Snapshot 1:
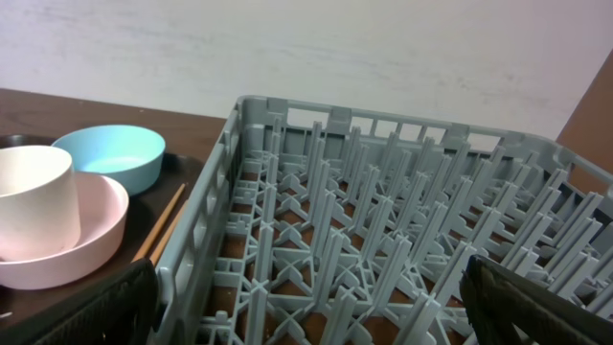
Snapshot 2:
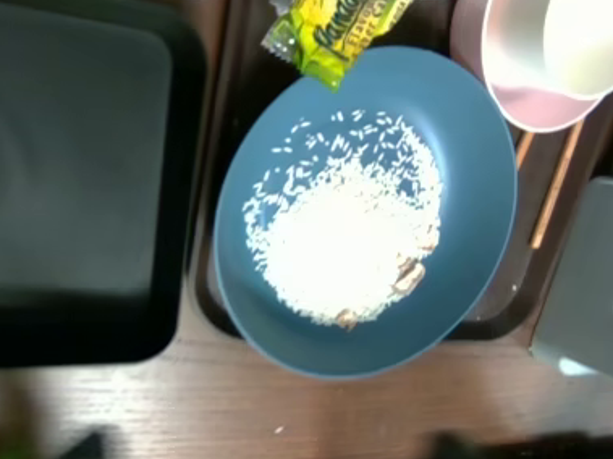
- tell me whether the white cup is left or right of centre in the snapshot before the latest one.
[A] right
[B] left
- B
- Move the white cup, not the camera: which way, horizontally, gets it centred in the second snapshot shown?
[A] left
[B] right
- A
